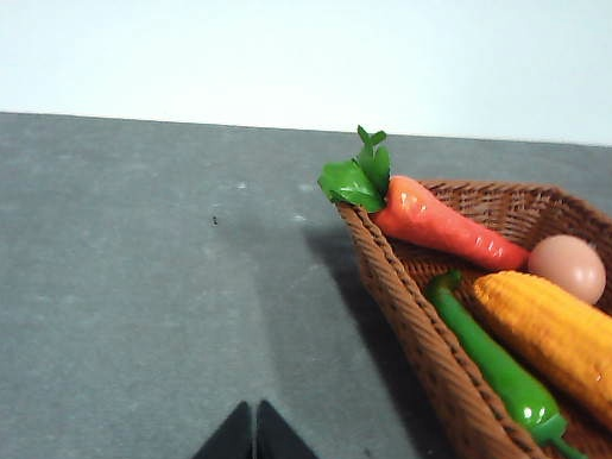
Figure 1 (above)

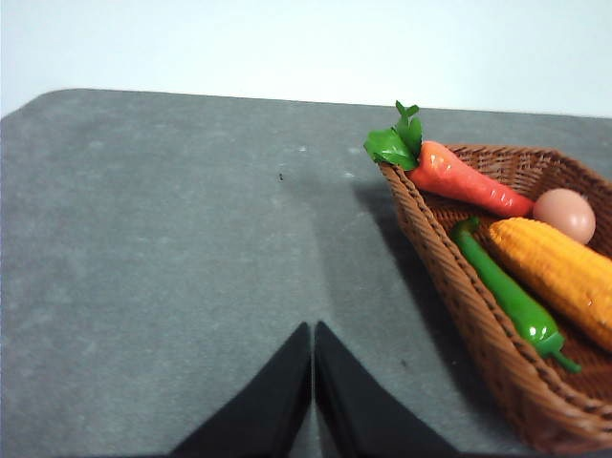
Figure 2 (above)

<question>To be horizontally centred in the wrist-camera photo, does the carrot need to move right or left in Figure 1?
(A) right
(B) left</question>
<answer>(B)</answer>
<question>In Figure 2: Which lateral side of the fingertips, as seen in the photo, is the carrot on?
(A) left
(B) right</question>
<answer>(B)</answer>
